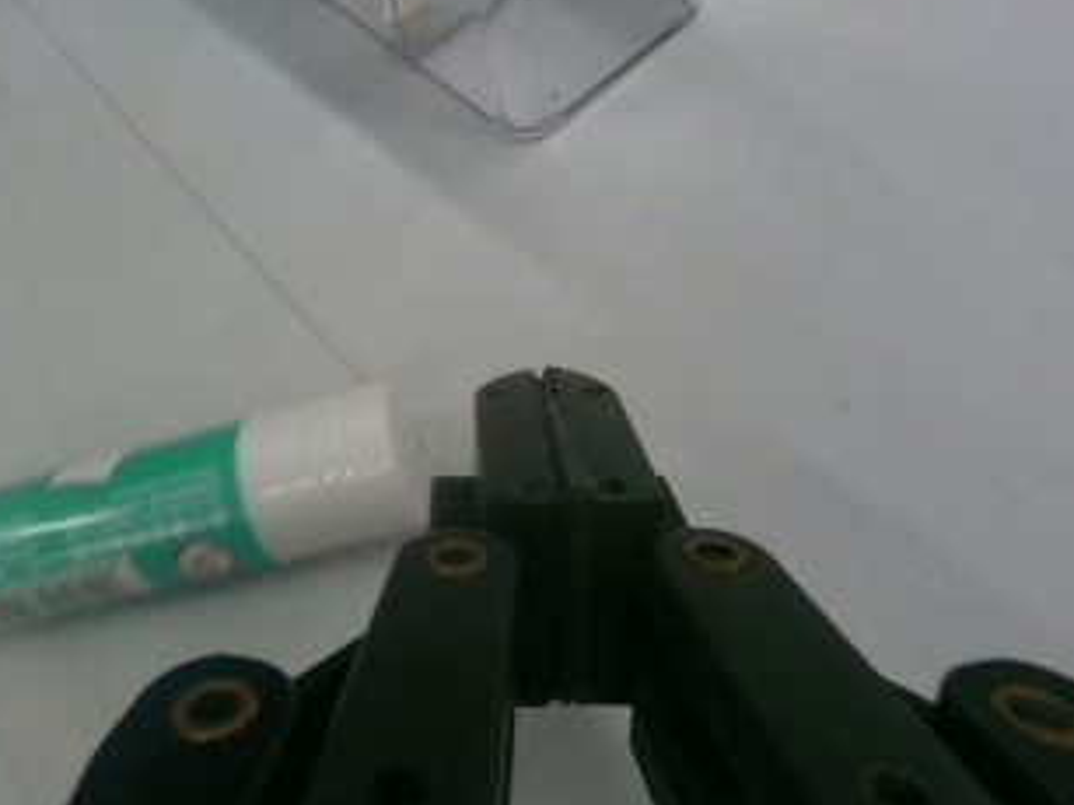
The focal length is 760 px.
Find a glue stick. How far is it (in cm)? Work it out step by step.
Position in the image: (295, 484)
Edge pixels: (119, 457), (153, 593)
Size in pixels = √((153 − 119)² + (593 − 457)²) = 140 px
Real size ≈ 2.4 cm
Depth = focal length × real size ÷ size in pixels = 760 × 2.4 ÷ 140 = 13.0 cm
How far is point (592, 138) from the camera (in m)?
0.169
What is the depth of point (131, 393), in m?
0.164
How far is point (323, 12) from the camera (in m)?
0.205
